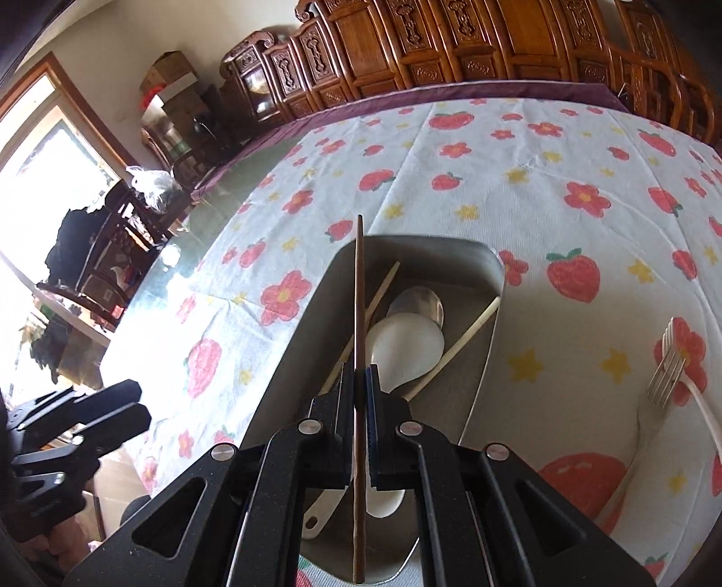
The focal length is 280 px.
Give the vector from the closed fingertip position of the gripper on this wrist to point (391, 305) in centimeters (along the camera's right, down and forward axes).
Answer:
(2.3, -3.6, 8.0)

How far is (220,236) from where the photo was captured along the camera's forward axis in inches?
18.34

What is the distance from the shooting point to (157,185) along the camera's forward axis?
1.340 m

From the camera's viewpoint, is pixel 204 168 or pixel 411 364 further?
pixel 204 168

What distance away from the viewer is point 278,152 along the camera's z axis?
625 millimetres

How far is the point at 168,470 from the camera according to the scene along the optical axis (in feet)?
0.749

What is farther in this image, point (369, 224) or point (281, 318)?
point (369, 224)

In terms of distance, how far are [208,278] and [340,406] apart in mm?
394

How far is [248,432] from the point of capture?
154mm

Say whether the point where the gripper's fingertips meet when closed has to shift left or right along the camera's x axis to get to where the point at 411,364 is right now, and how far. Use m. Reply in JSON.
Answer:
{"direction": "right", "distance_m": 0.031}

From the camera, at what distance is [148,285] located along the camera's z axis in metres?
0.561

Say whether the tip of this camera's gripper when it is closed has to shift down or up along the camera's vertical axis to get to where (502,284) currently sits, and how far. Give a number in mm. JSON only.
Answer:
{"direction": "up", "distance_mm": 48}

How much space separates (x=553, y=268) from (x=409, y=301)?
4.87 inches

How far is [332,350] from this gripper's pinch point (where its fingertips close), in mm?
89

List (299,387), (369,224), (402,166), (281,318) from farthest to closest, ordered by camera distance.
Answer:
1. (402,166)
2. (369,224)
3. (281,318)
4. (299,387)

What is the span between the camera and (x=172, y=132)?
1232 mm

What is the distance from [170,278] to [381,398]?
1.893 ft

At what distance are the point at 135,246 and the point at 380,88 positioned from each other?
127.7cm

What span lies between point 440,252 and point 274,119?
1.645 m

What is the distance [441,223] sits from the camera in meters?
0.255

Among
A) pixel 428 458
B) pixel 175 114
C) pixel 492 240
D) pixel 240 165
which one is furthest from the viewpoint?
pixel 175 114

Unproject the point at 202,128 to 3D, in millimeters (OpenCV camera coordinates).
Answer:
(-955, -1073, 1247)

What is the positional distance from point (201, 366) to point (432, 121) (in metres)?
0.511

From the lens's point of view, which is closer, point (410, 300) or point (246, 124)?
point (410, 300)

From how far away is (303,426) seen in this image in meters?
0.079

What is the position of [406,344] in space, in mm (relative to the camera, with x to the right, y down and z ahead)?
(29, 25, 169)

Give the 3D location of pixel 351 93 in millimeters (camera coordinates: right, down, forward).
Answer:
(-35, -994, 1035)
